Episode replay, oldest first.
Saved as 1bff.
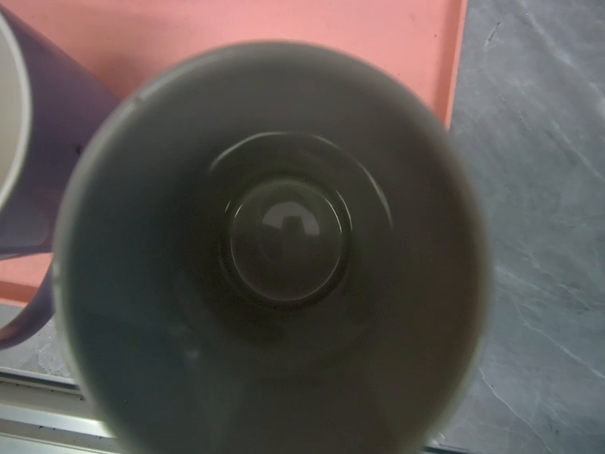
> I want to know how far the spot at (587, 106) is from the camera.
approximately 17.0 cm
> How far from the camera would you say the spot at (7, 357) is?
approximately 16.1 cm
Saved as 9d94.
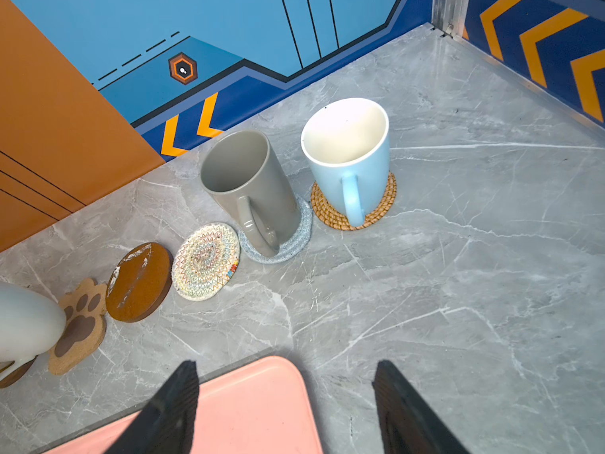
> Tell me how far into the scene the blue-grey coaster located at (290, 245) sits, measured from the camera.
approximately 33.6 cm
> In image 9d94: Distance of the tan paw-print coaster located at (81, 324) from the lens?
approximately 37.4 cm
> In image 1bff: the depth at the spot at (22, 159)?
approximately 7.3 cm
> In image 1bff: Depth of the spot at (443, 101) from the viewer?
approximately 15.6 cm
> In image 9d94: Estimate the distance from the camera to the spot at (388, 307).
approximately 27.7 cm
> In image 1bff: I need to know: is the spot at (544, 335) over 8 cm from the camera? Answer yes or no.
yes
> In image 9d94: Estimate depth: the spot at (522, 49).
approximately 40.5 cm
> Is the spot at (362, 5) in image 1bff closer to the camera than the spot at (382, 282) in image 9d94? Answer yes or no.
yes
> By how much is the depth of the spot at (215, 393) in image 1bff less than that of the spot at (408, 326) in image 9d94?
19.3 cm
